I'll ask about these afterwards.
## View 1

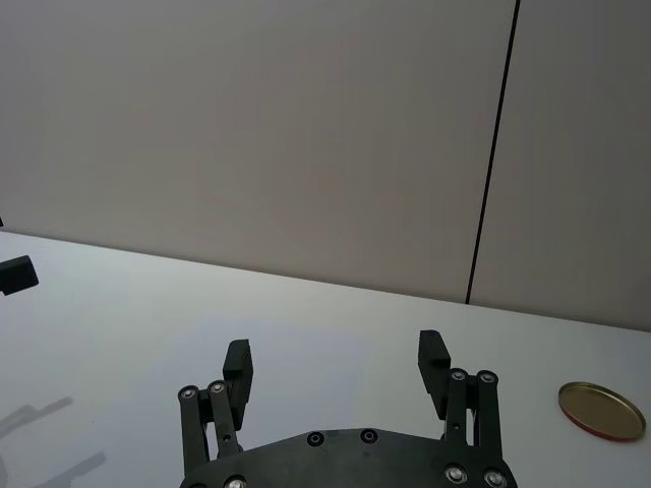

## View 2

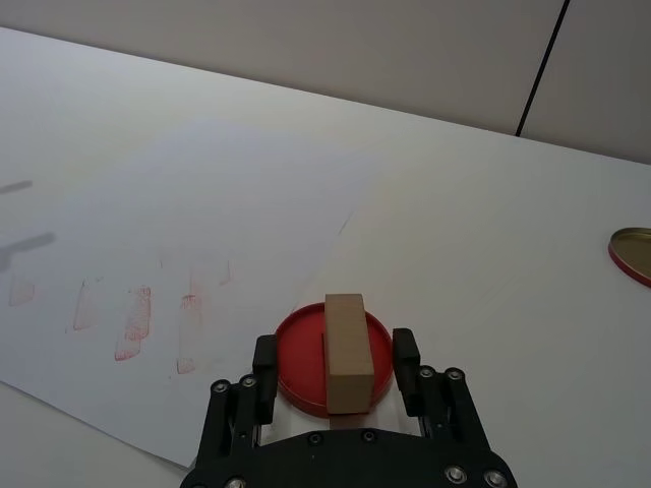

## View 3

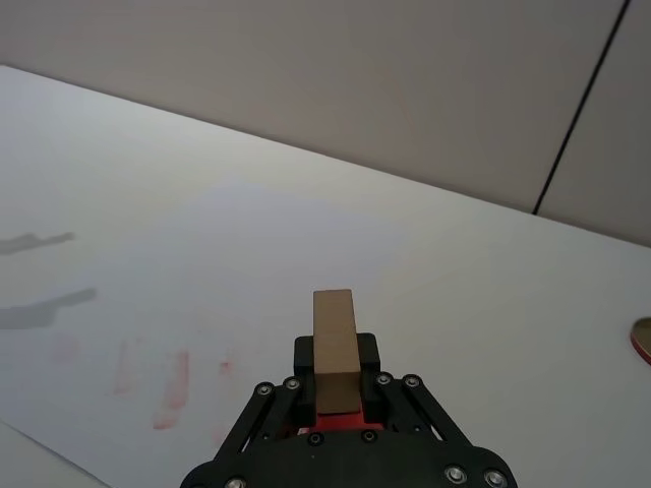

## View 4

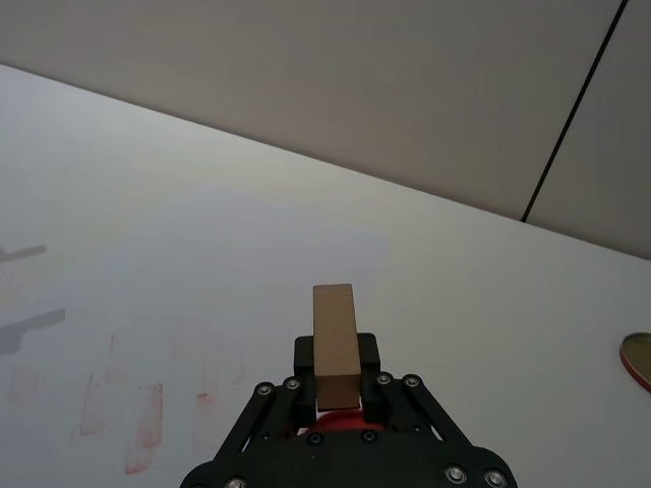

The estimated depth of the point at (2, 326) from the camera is 26 cm.
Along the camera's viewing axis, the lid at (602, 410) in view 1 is 37 cm out.
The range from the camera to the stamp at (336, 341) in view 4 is 16 cm.
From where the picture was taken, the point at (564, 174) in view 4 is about 43 cm away.
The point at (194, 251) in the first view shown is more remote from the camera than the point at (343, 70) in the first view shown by 14 cm.
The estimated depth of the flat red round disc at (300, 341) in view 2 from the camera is 21 cm.
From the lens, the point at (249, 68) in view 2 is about 54 cm away.
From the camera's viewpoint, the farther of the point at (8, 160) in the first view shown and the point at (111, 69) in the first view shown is the point at (8, 160) in the first view shown.
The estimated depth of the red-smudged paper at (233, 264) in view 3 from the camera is 33 cm.
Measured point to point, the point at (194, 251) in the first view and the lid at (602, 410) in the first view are 57 cm apart.
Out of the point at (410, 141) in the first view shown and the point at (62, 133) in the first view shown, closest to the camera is the point at (410, 141) in the first view shown.
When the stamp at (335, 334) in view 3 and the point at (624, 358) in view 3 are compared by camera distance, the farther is the point at (624, 358) in view 3.
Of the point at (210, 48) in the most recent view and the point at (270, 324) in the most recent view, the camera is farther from the point at (210, 48) in the most recent view.
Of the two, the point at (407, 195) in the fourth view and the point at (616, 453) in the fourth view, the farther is the point at (407, 195) in the fourth view.
